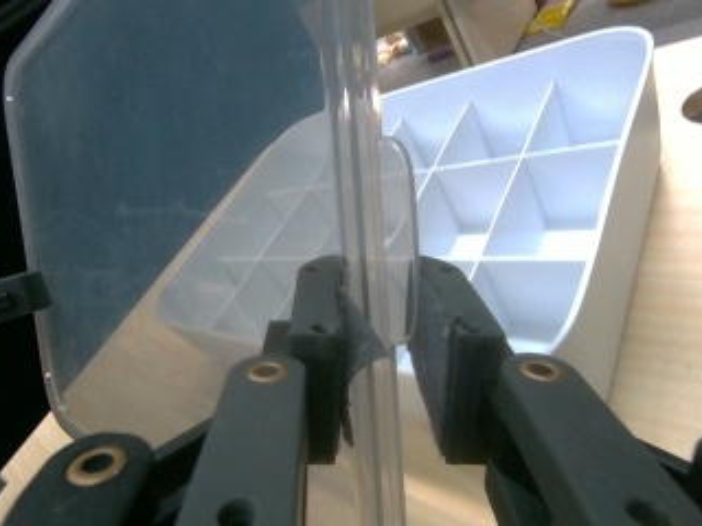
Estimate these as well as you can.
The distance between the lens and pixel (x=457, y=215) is 13.6 inches.
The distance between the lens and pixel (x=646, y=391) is 8.7 inches.
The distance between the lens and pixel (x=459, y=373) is 3.0 inches.
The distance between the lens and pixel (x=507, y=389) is 2.7 inches.
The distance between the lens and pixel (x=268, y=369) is 2.8 inches.
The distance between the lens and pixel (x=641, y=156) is 9.6 inches.
